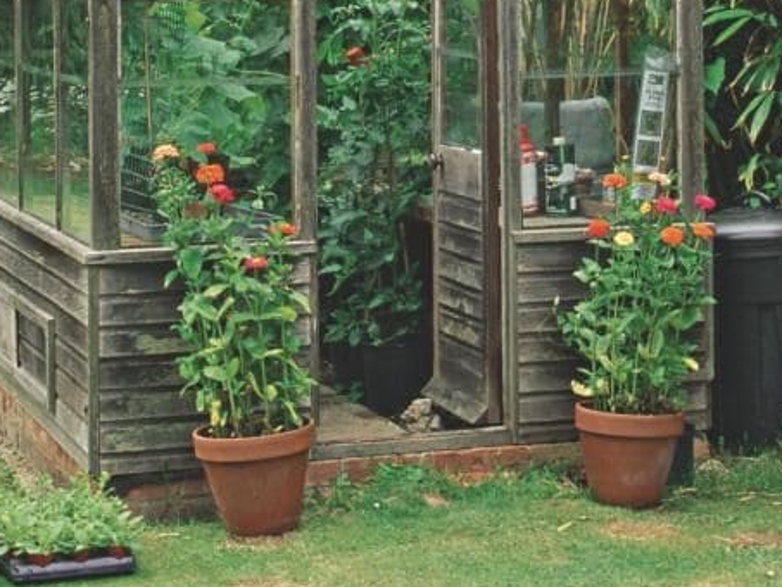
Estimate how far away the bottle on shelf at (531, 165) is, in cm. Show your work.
Endpoints: (527, 128), (530, 216)
Physical span ≈ 28.1 cm
Span in the image = √((530 - 527)² + (216 - 128)²) = 88 px
Focal length ≈ 2000 px
Depth = focal length · physical span / span in the image = 2000 · 28.1 / 88 = 638.6 cm
